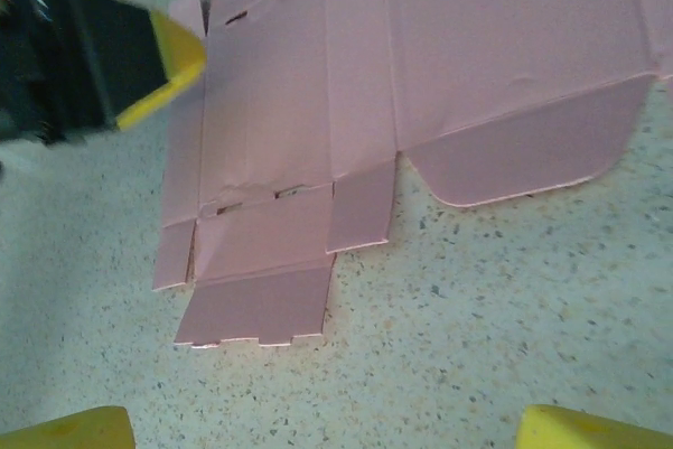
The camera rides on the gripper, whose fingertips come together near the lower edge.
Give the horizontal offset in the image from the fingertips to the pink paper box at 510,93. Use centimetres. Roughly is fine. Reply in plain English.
Just about 8 cm to the right.
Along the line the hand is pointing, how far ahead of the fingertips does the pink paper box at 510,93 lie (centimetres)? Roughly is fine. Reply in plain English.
14 cm in the pointing direction.
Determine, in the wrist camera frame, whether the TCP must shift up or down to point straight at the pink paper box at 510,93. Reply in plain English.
Shift up.
